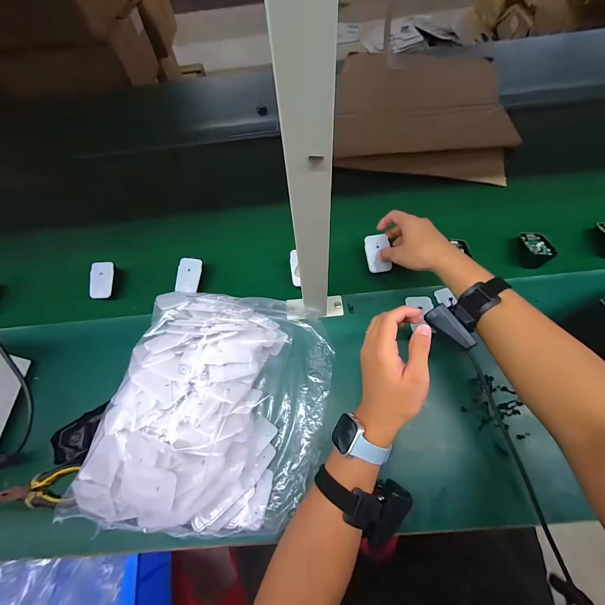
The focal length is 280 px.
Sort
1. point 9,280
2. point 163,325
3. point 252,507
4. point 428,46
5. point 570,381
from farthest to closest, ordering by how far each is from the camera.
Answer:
point 428,46, point 9,280, point 163,325, point 252,507, point 570,381

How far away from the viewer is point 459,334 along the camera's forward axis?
0.37m

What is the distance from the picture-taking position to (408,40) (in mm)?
1613

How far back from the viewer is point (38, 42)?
37.94 inches

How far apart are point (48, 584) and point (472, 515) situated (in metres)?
0.70

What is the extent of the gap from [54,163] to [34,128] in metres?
0.12

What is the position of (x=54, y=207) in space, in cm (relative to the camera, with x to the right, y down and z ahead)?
(-103.5, -39.4, 115.9)

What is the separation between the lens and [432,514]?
1.149 feet

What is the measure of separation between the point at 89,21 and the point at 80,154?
1.494 feet

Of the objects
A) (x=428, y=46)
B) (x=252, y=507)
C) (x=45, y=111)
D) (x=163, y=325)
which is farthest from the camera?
(x=428, y=46)

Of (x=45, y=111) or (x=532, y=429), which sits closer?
(x=532, y=429)

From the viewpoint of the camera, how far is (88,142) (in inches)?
46.31

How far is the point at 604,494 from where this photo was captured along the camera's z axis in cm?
23.6

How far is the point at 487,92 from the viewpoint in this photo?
0.78 metres

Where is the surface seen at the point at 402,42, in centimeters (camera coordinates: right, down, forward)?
(57.3, -147.5, 161.6)

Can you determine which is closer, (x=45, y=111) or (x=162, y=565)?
(x=162, y=565)

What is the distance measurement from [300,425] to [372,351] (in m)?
0.17

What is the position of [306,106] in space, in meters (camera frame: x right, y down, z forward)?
(0.003, -0.129, 0.186)

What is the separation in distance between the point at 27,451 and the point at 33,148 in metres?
1.20

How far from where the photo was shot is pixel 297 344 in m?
0.46

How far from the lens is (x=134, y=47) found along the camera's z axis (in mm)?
1143

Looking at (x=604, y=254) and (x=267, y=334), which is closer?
(x=267, y=334)

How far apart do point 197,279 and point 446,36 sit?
2.22 meters
